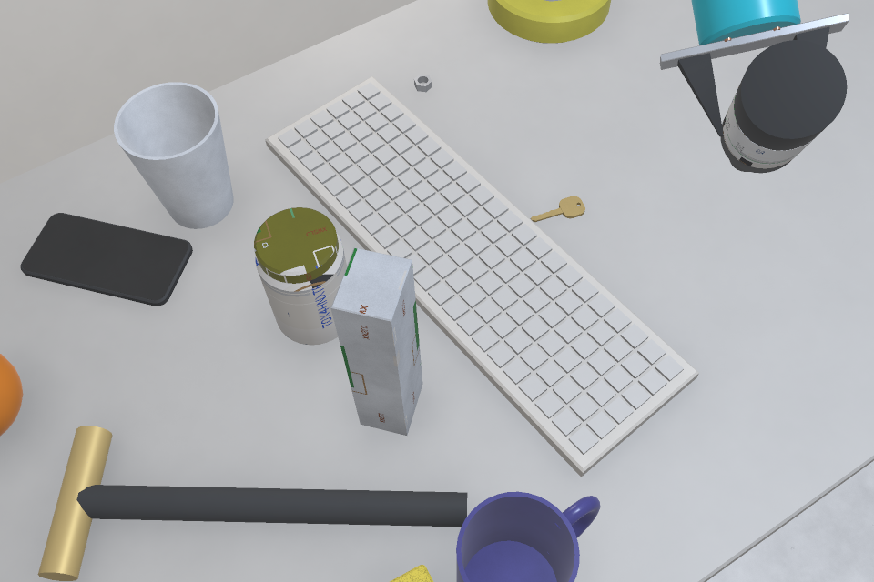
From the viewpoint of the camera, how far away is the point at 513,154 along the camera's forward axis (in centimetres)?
82.5

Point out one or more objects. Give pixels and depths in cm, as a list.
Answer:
- box [380,338]: 54.4 cm
- key [564,208]: 78.6 cm

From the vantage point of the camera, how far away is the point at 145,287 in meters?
0.745

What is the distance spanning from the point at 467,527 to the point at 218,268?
354 mm

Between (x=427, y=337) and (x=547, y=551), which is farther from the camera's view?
(x=427, y=337)

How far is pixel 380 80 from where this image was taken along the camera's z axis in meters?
0.881

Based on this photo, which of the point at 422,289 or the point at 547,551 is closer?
the point at 547,551

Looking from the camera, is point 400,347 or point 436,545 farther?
point 436,545

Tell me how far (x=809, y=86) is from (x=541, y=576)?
0.373 m

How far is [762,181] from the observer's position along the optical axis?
31.54 inches

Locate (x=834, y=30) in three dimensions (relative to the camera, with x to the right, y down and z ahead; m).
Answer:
(0.290, -0.190, 0.625)

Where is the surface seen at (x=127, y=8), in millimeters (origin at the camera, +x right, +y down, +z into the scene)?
(-413, -376, 1143)

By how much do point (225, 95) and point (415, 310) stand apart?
0.405 m

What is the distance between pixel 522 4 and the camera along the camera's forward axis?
34.82 inches

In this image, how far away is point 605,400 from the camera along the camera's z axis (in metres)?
0.671

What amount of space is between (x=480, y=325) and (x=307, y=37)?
80.9 centimetres

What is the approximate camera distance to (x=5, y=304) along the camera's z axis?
75.0cm

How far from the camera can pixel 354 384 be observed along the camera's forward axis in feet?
2.023
